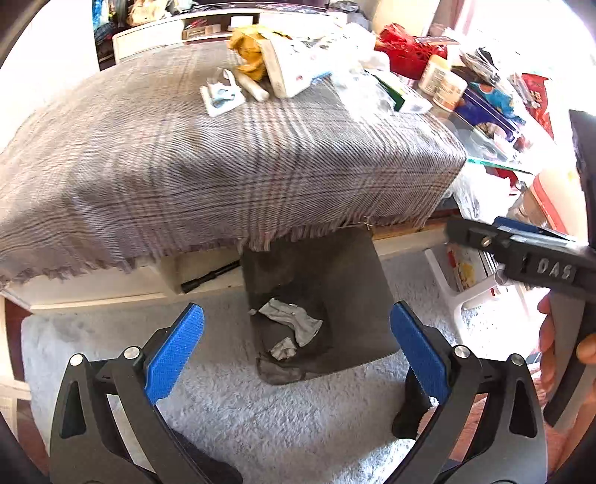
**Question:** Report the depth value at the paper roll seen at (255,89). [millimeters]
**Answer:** approx. 208 mm

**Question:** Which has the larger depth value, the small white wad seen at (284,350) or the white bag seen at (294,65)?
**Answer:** the small white wad

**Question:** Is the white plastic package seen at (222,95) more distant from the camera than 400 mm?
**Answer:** nope

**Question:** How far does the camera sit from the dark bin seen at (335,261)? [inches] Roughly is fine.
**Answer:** approx. 13 in

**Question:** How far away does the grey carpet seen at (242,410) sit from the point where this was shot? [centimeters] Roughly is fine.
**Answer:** approx. 36 cm

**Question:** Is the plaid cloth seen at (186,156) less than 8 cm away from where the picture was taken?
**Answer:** nope

